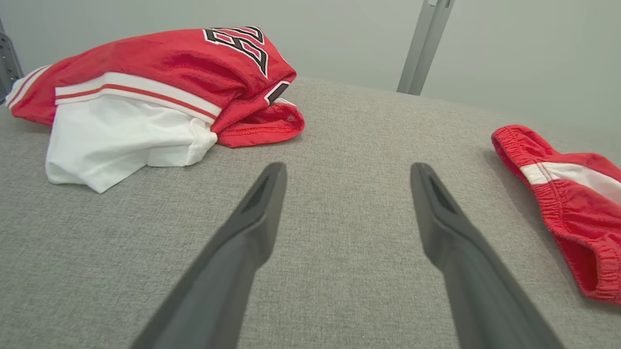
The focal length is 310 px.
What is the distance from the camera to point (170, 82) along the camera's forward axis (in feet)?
0.83

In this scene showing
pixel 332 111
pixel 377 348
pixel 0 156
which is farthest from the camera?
pixel 332 111

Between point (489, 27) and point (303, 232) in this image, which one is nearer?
point (303, 232)

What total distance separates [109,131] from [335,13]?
0.57 meters

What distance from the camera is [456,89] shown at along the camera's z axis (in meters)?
0.77

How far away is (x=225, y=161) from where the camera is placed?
0.896 ft

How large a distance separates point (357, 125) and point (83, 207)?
254 mm

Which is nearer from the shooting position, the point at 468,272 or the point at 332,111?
the point at 468,272

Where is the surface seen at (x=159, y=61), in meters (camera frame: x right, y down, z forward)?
(-0.119, -0.090, 0.250)

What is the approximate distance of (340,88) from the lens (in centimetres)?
44.4

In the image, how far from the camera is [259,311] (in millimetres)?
188

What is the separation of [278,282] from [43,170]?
20.0 cm

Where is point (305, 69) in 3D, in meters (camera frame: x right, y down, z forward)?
(-0.012, -0.260, 0.757)

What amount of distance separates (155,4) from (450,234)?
2.694 ft

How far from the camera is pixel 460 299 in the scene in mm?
67

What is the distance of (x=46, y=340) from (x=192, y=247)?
0.266ft

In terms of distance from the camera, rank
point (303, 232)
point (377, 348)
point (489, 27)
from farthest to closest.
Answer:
point (489, 27), point (303, 232), point (377, 348)

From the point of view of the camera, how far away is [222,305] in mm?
67

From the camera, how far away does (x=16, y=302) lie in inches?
6.85

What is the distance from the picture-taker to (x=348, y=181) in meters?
0.27

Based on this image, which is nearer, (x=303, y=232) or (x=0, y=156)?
(x=303, y=232)

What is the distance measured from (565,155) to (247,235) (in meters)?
0.31

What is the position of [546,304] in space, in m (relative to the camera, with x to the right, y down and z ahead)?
(0.164, 0.092, 0.206)
